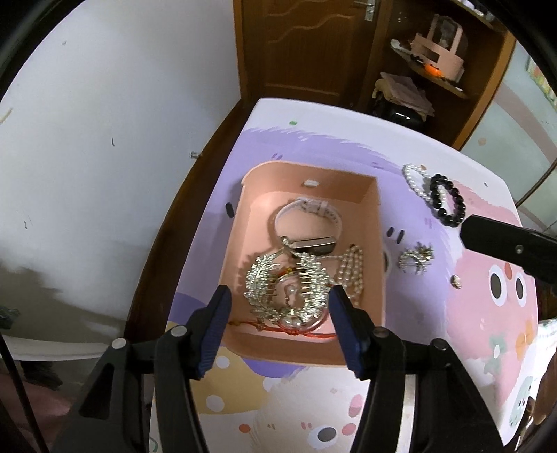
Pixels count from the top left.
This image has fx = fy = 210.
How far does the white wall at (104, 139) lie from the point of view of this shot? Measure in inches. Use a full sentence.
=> The depth of the white wall at (104, 139) is 17.4 inches.
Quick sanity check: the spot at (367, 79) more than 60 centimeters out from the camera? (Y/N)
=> Y
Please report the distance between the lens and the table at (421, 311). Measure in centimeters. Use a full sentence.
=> The depth of the table at (421, 311) is 18.7 centimeters.
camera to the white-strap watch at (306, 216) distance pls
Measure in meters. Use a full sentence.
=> The estimated depth of the white-strap watch at (306, 216) from the camera is 0.229 meters.
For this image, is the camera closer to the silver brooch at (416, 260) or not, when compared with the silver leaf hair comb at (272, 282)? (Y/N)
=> N
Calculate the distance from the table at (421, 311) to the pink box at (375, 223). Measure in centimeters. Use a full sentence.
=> The direct distance between the table at (421, 311) and the pink box at (375, 223) works out to 11.5 centimeters.
